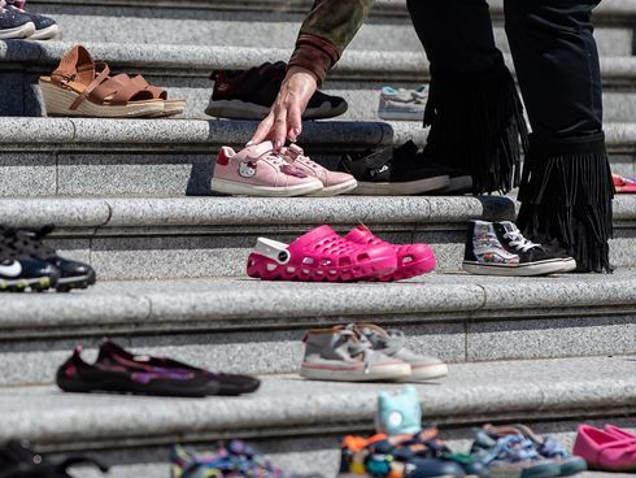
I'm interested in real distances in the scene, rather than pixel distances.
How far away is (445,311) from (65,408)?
198 centimetres

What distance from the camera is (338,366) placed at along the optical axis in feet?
27.8

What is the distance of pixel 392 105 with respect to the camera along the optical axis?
37.0 ft

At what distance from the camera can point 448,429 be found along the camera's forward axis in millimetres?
8477

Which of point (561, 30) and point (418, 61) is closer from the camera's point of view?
point (561, 30)

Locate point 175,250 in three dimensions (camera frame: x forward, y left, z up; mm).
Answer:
(9510, 383, -30)

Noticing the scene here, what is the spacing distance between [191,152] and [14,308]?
234cm

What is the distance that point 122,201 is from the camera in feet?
30.5

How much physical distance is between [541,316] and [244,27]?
111 inches

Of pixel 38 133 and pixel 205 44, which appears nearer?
pixel 38 133

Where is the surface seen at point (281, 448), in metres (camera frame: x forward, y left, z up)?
(7.97, 0.08, -0.47)

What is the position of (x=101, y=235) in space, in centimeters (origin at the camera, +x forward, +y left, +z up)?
(926, 57, 1)

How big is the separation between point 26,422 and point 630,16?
269 inches

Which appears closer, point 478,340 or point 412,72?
point 478,340

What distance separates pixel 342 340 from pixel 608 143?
337 cm

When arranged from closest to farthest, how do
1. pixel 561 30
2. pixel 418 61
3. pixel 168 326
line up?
1. pixel 168 326
2. pixel 561 30
3. pixel 418 61

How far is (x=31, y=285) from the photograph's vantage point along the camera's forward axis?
839cm

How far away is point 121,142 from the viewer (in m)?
9.96

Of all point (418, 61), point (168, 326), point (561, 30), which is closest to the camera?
point (168, 326)

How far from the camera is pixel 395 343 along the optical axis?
852 cm

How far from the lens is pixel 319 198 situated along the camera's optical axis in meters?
9.98

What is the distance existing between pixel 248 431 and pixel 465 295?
1.51m

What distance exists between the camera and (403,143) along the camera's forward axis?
10.8 metres
